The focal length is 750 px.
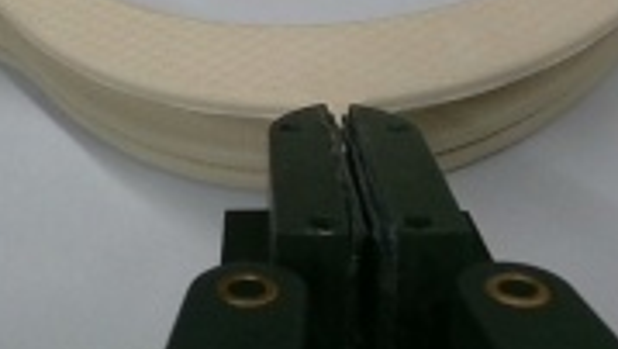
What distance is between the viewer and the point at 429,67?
4.13 inches

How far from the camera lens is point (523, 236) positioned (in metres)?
0.13

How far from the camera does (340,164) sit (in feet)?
0.28

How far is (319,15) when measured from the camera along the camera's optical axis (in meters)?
0.16

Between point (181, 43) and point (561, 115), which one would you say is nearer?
point (181, 43)

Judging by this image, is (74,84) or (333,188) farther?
(74,84)

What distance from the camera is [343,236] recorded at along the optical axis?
73 millimetres

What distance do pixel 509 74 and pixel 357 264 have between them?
43 millimetres

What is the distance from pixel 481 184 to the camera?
0.423ft

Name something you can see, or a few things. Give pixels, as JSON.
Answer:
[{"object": "hangers", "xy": [236, 57]}]

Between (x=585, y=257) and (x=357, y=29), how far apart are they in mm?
56

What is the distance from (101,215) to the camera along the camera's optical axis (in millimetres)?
140

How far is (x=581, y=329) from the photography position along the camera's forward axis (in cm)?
6.5

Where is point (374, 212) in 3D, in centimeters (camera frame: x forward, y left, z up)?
(7.8, -0.7, -0.4)

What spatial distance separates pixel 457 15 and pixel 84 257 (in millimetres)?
78

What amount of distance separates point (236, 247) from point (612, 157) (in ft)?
0.28

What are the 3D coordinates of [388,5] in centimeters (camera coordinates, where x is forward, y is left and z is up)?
(15.6, -1.7, 3.6)

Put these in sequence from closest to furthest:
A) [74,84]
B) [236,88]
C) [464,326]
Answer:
1. [464,326]
2. [236,88]
3. [74,84]
